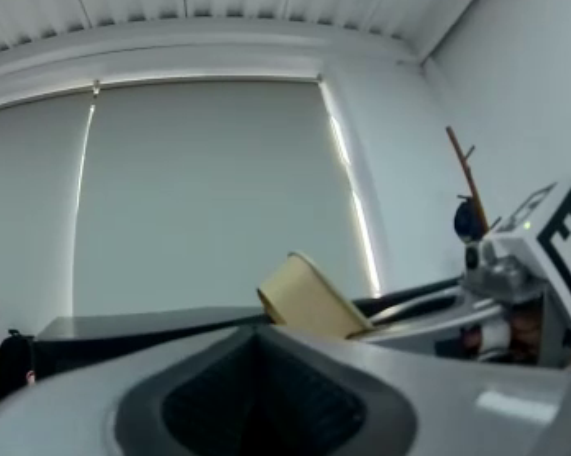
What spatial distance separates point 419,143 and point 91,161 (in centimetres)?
244.5

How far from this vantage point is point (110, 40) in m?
1.218

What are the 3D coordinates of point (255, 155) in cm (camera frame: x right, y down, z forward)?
(-19.8, -49.4, 161.0)

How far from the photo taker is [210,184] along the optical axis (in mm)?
1467

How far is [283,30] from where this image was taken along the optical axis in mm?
1621

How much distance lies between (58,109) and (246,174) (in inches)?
63.15

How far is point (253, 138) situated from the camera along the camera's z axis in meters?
1.641

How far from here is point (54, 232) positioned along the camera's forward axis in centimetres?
112.7

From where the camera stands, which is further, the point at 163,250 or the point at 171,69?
the point at 171,69

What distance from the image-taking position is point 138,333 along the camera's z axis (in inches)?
9.80

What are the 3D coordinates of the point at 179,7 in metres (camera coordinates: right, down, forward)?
(-0.724, -1.630, 1.298)

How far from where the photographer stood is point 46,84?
1.205 meters

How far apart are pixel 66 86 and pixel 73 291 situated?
5.277 feet

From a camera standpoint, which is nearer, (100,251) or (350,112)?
(100,251)

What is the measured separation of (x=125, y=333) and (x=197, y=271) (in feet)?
3.687

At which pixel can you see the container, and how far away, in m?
(315,297), 0.187 m

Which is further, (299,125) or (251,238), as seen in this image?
(299,125)

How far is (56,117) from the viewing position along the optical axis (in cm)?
126.5
